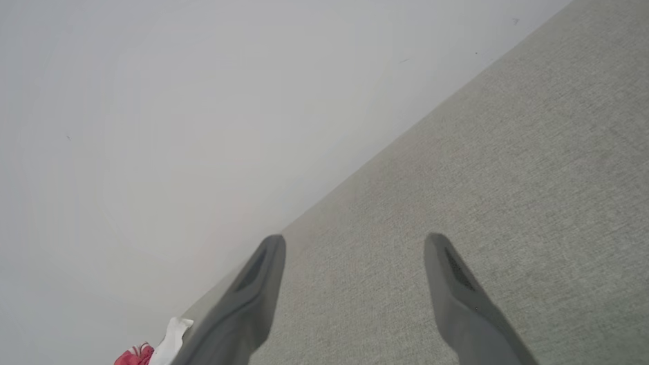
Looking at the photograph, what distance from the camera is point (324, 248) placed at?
347mm

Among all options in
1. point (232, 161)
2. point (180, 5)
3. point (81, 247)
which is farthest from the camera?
point (81, 247)

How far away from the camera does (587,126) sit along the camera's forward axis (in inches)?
7.73

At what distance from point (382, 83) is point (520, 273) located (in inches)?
15.93

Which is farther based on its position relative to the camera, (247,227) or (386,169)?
(247,227)

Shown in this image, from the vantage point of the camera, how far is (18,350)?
0.919 metres

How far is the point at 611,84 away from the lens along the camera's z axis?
203mm

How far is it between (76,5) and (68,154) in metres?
0.263

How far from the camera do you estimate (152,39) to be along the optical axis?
518 mm

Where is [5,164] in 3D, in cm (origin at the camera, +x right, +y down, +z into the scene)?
(-59.6, -3.3, 65.1)

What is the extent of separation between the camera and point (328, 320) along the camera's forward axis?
0.274 m

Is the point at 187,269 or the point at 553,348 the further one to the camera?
the point at 187,269

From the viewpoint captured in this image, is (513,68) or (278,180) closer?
(513,68)

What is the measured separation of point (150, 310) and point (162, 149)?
18.07 inches

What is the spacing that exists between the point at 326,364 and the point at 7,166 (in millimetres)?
738

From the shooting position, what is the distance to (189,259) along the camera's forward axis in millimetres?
752

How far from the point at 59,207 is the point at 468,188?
2.563ft

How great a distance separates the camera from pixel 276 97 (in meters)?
0.550

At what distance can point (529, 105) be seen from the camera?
0.823ft

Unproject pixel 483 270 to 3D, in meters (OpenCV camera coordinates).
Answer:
(0.093, 0.052, 0.193)

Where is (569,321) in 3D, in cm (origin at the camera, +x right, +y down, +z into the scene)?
(11.3, 6.4, 14.8)

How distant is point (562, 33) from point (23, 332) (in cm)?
131.0

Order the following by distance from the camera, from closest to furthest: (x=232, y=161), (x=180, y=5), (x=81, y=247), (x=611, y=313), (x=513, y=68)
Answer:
(x=611, y=313), (x=513, y=68), (x=180, y=5), (x=232, y=161), (x=81, y=247)
